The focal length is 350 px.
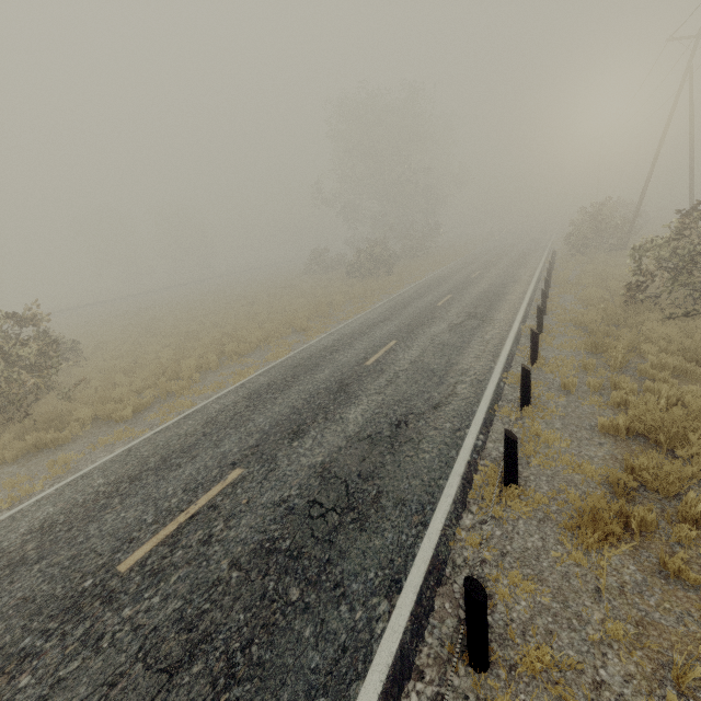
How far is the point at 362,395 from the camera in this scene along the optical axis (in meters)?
8.71

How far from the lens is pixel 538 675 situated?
325 centimetres

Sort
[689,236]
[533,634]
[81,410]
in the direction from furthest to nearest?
[689,236], [81,410], [533,634]

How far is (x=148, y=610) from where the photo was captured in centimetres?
416

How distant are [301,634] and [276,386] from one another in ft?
22.8

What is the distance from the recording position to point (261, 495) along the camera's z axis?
19.0ft

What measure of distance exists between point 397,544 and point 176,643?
269cm

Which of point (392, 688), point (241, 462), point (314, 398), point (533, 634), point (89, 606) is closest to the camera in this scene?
point (392, 688)

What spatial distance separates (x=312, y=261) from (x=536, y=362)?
3152cm

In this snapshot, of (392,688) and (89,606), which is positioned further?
(89,606)

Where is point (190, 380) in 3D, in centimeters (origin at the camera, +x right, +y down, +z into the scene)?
(-534, 100, 1166)

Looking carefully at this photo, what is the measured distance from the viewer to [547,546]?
452 cm

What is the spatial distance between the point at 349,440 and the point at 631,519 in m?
4.37

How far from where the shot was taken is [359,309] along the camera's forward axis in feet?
62.4

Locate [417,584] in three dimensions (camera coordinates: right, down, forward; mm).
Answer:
(792, 2750, 4121)

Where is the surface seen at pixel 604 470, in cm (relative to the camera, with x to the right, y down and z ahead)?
(370, 175, 512)

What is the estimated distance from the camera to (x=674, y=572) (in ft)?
12.8

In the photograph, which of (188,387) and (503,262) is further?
(503,262)

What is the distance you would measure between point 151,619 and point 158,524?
1647 millimetres

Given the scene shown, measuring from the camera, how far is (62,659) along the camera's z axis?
148 inches

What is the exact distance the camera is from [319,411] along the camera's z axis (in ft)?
27.1
